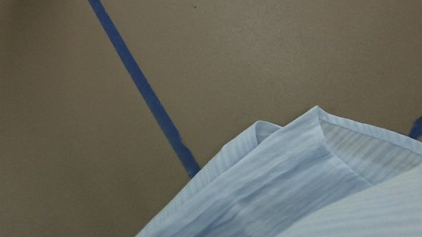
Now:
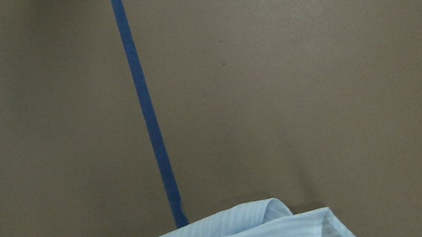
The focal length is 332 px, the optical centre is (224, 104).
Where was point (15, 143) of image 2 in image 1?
[3, 140]
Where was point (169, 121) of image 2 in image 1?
[151, 77]
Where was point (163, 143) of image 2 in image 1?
[149, 98]
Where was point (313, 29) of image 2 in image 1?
out of view
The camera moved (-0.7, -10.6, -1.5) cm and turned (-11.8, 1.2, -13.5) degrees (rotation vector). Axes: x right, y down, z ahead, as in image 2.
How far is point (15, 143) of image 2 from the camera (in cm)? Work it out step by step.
In image 1: (3, 140)
Lens distortion: small
With the camera's turn undone = (3, 140) rotated by (11.8, -1.2, 13.5) degrees = (-5, 17)
Disparity in y = 17 − 143 = -126 px
Pixels from centre = 17 − 104 = -87 px
Depth = (focal length × move down − pixels from centre × move ahead) / disparity = (332 × (-10.6) − (-87) × (-1.5)) / (-126) = (-3519.2 − 130.5) / (-126) = -3649.7 / (-126) = 29.0 cm
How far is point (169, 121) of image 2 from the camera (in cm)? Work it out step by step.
In image 1: (151, 77)
Lens distortion: small
With the camera's turn undone = (151, 77) rotated by (11.8, -1.2, 13.5) degrees = (157, -12)
Disparity in y = -12 − 121 = -133 px
Pixels from centre = -12 − 104 = -116 px
Depth = (focal length × move down − pixels from centre × move ahead) / disparity = (332 × (-10.6) − (-116) × (-1.5)) / (-133) = (-3519.2 − 174) / (-133) = -3693.2 / (-133) = 27.8 cm
